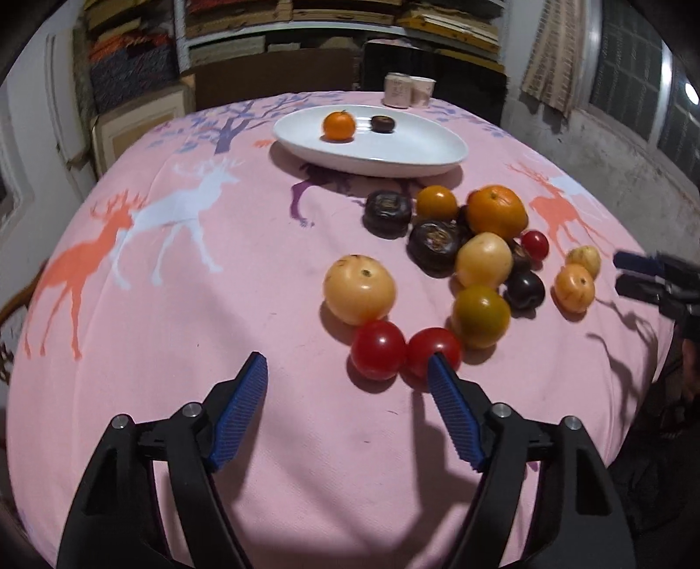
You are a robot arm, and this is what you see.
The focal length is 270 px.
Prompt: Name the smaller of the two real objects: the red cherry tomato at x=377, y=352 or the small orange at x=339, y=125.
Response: the red cherry tomato

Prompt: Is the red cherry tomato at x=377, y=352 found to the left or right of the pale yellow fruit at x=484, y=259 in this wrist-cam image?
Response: left

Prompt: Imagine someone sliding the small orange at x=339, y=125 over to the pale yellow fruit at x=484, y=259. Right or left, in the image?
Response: right

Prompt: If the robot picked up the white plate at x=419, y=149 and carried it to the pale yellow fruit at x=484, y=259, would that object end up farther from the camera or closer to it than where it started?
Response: closer

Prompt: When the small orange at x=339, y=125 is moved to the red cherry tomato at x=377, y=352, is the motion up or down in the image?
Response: down

